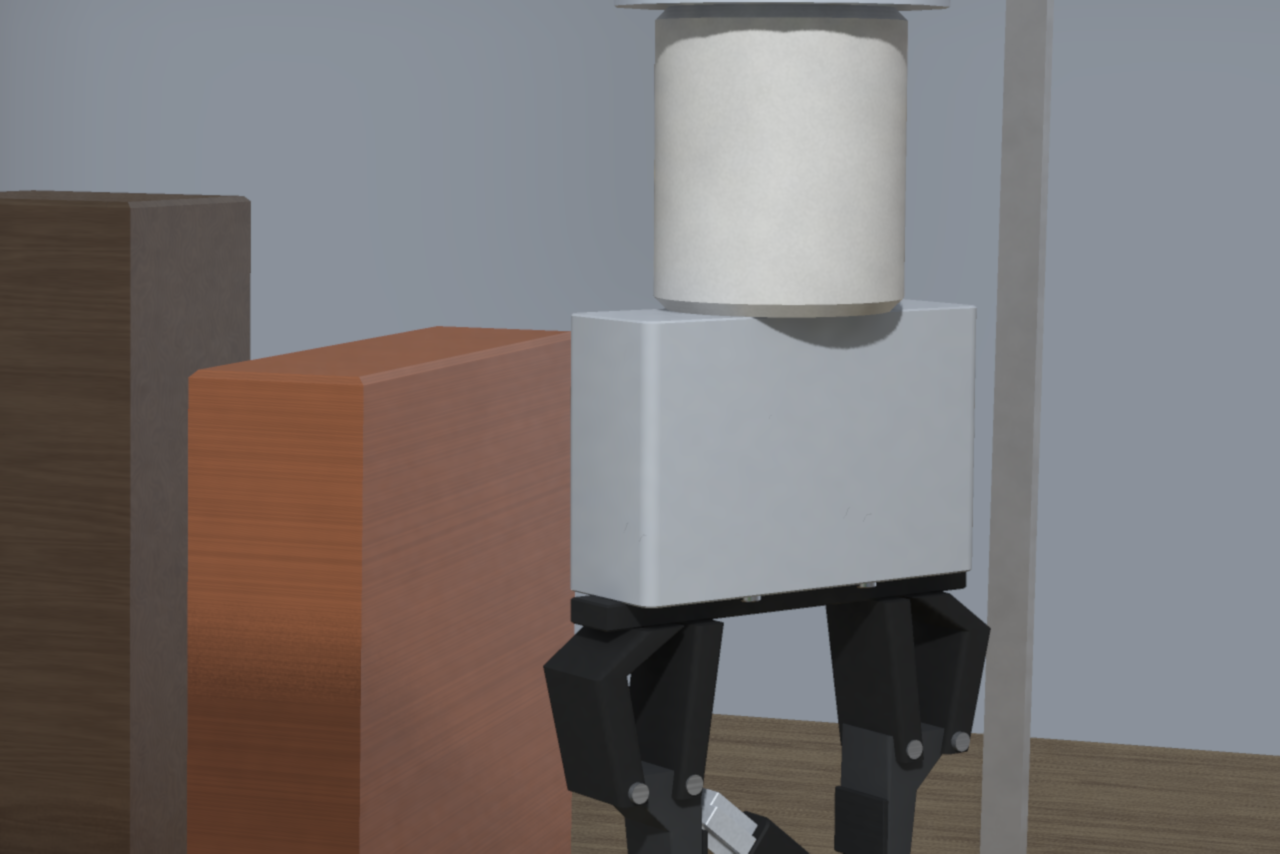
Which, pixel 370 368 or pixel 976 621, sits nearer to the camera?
pixel 976 621

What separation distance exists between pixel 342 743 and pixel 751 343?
0.944m

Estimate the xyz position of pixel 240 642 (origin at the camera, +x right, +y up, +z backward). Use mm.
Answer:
(-210, -113, -1587)

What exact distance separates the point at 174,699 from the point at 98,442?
0.202m

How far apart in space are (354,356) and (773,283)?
1040 mm

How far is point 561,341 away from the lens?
1.878 m

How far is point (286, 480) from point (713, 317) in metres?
0.929

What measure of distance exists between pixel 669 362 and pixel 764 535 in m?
0.048

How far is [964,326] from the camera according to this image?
0.705 m

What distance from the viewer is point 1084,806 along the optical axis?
172.28 inches

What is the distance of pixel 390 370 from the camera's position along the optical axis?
1602 mm

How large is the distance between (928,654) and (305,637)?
2.898 feet

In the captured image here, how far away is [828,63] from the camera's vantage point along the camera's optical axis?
659mm

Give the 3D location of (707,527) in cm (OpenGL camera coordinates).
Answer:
(1.5, -2.2, -66.5)

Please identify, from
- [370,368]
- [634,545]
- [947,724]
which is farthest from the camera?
[370,368]

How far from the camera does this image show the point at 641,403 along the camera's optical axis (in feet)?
2.149

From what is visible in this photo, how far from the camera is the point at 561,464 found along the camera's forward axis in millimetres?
1890

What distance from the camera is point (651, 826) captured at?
682 millimetres

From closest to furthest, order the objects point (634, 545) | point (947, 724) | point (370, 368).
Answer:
point (634, 545) < point (947, 724) < point (370, 368)

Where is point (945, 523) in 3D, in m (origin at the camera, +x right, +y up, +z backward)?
(0.071, -0.023, -0.707)

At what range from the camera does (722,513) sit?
0.667 m

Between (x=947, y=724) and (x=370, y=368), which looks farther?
(x=370, y=368)

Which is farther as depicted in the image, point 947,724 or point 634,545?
point 947,724
